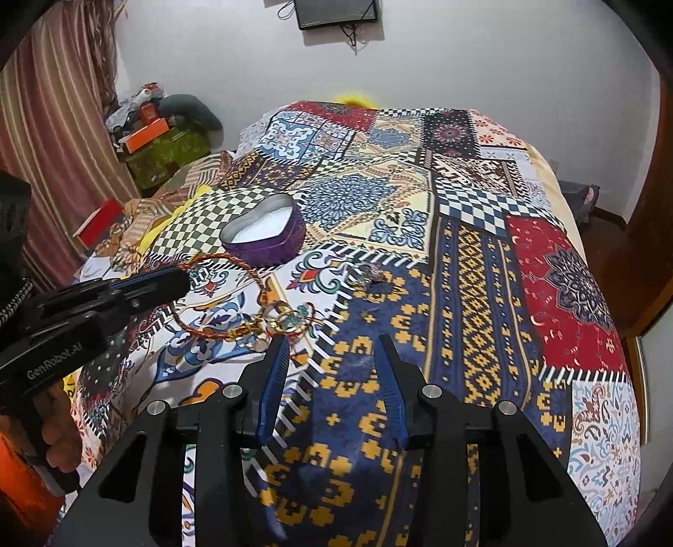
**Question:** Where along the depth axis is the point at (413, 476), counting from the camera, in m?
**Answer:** Around 0.088m.

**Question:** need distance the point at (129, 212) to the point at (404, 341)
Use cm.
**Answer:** Around 113.7cm.

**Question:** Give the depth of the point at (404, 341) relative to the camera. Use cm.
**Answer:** Around 14.6cm.

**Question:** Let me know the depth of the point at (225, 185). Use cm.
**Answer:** Around 46.3cm.

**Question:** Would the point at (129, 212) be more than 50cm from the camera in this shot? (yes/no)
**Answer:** Yes.

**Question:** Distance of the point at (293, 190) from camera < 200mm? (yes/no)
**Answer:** No.

